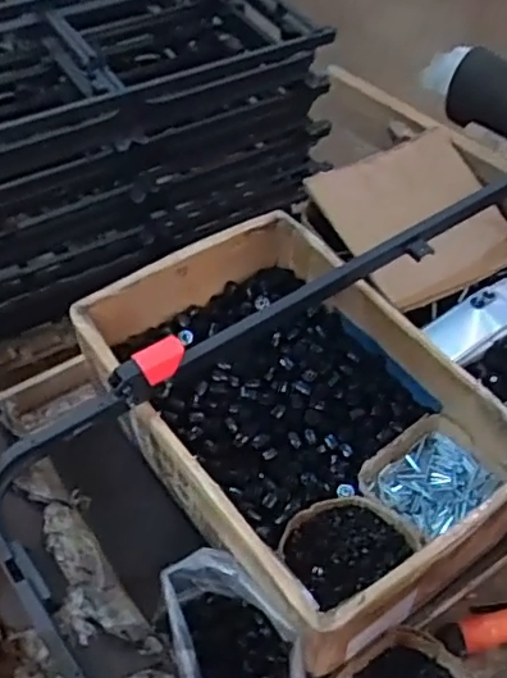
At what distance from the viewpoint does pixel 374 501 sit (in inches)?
33.46

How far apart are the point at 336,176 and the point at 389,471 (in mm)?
451

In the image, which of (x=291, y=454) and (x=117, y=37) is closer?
(x=291, y=454)

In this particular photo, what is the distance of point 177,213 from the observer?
6.194 ft

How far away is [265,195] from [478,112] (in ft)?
2.635

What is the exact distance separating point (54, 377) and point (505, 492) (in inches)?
26.15

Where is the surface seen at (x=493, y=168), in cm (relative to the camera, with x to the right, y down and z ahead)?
(37.6, -26.6, 114.5)

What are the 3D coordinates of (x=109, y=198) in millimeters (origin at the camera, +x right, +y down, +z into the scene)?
(-338, -330, 1765)

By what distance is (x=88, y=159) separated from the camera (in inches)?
65.49

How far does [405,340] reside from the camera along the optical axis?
3.084 ft

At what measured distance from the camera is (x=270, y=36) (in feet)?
6.597

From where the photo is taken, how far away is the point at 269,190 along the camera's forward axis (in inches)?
77.59

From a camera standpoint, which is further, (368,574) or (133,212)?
(133,212)

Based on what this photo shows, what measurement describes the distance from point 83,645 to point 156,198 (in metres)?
1.332

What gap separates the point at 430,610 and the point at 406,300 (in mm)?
420

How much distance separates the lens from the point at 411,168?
3.698 feet

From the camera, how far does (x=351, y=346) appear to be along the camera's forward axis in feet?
3.330

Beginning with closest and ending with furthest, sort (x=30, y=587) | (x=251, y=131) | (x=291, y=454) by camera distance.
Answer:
(x=30, y=587), (x=291, y=454), (x=251, y=131)

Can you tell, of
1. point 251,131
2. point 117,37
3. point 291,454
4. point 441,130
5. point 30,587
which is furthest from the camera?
point 117,37

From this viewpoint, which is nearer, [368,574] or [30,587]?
[30,587]

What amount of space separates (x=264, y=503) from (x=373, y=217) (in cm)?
48.5

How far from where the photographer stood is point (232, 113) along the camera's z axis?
67.44 inches

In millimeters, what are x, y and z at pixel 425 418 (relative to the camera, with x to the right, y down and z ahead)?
(220, 101, 913)
